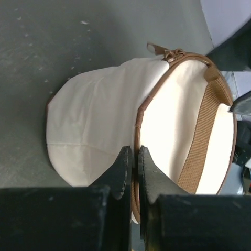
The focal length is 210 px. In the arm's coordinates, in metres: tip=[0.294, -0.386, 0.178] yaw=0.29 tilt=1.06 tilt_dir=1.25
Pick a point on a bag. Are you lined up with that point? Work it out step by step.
Bag: at (93, 120)
Going straight down, the gripper lands at: (93, 143)
Error right in the image ≈ -0.002 m
Error up in the image ≈ 0.022 m
Image right, in the arm's axes = (cos(yaw), sin(yaw)) = (cos(0.29), sin(0.29)) = (0.958, 0.286)
Image up, in the arm's axes = (-sin(yaw), cos(yaw)) = (-0.286, 0.958)
Move = error right × image right + error up × image up = -0.002 × (0.958, 0.286) + 0.022 × (-0.286, 0.958) = (-0.008, 0.021) m
Goal = tip + move = (0.294, -0.386) + (-0.008, 0.021) = (0.286, -0.365) m
Distance to move = √((-0.008)² + 0.021²) = 0.022 m
Lined up (within 0.02 m)? 0.022 ≥ 0.02, so no
